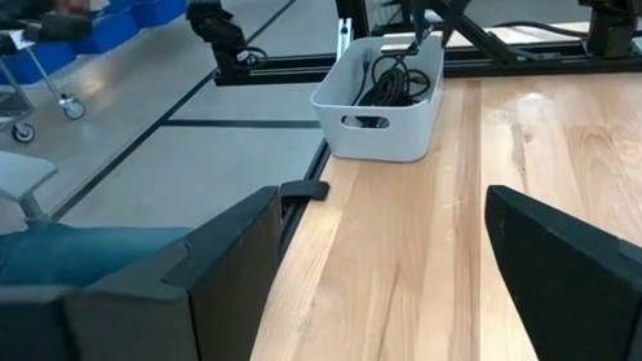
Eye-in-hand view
**Question:** Relative to my fingertips, how far to the side is the white bin seen at 395,142?
(A) left by 5.2 centimeters
(B) right by 5.2 centimeters
**Answer:** (B)

**Question:** Estimate how much forward motion is left before the fingertips draw level with the white bin seen at 395,142.
(A) 23.7 centimeters
(B) 34.6 centimeters
**Answer:** (B)

